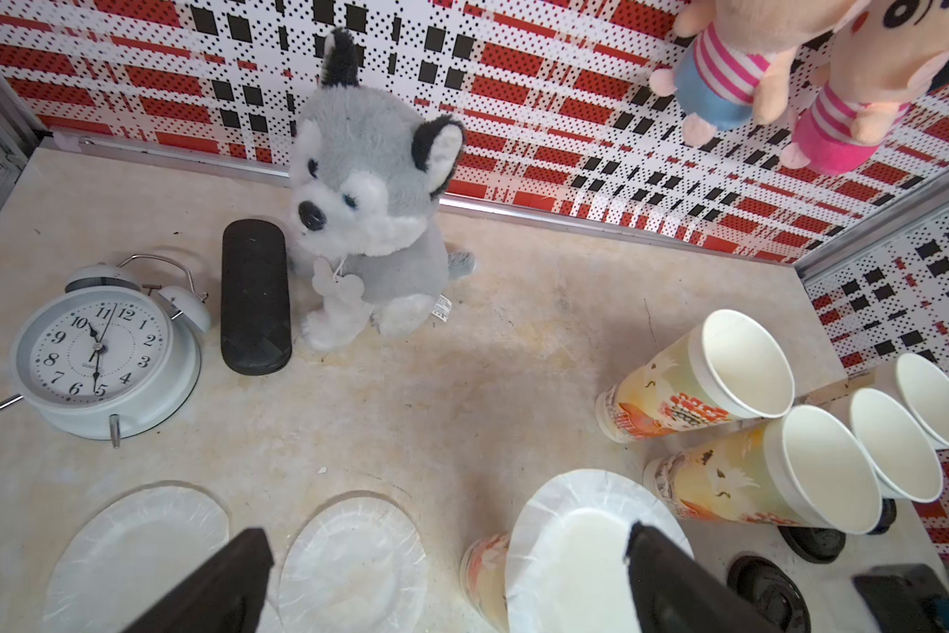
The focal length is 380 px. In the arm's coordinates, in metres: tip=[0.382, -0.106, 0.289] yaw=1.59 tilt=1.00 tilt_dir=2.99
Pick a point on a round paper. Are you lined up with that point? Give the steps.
Round paper: at (353, 576)
Spot straight below the gripper: (364, 554)
Error right in the image ≈ -0.007 m
Error up in the image ≈ -0.016 m
Image right, in the arm's axes = (cos(yaw), sin(yaw)) = (cos(1.59), sin(1.59)) = (-0.019, 1.000)
Image up, in the arm's axes = (-sin(yaw), cos(yaw)) = (-1.000, -0.019)
Move = error right × image right + error up × image up = -0.007 × (-0.019, 1.000) + (-0.016) × (-1.000, -0.019) = (0.016, -0.007) m
Goal = tip + move = (0.382, -0.106) + (0.016, -0.007) = (0.398, -0.113) m
Distance to move = √(0.016² + (-0.007)²) = 0.017 m
Lined up (within 0.02 m)? 0.017 < 0.02, so yes
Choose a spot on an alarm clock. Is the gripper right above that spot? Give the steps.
Alarm clock: at (106, 354)
Spot straight below the gripper: (364, 554)
Error right in the image ≈ -0.221 m
Error up in the image ≈ 0.131 m
Image right, in the arm's axes = (cos(yaw), sin(yaw)) = (cos(1.59), sin(1.59)) = (-0.019, 1.000)
Image up, in the arm's axes = (-sin(yaw), cos(yaw)) = (-1.000, -0.019)
Move = error right × image right + error up × image up = -0.221 × (-0.019, 1.000) + 0.131 × (-1.000, -0.019) = (-0.127, -0.223) m
Goal = tip + move = (0.382, -0.106) + (-0.127, -0.223) = (0.255, -0.329) m
Distance to move = √((-0.127)² + (-0.223)²) = 0.257 m
Lined up (within 0.02 m)? 0.257 ≥ 0.02, so no
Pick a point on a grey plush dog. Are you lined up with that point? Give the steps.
Grey plush dog: at (372, 169)
Spot straight below the gripper: (364, 554)
Error right in the image ≈ -0.031 m (measured in the arm's xy plane; from this camera angle, the point appears right of the landing spot)
Error up in the image ≈ 0.207 m
Image right, in the arm's axes = (cos(yaw), sin(yaw)) = (cos(1.59), sin(1.59)) = (-0.019, 1.000)
Image up, in the arm's axes = (-sin(yaw), cos(yaw)) = (-1.000, -0.019)
Move = error right × image right + error up × image up = -0.031 × (-0.019, 1.000) + 0.207 × (-1.000, -0.019) = (-0.206, -0.035) m
Goal = tip + move = (0.382, -0.106) + (-0.206, -0.035) = (0.176, -0.141) m
Distance to move = √((-0.206)² + (-0.035)²) = 0.209 m
Lined up (within 0.02 m)? 0.209 ≥ 0.02, so no
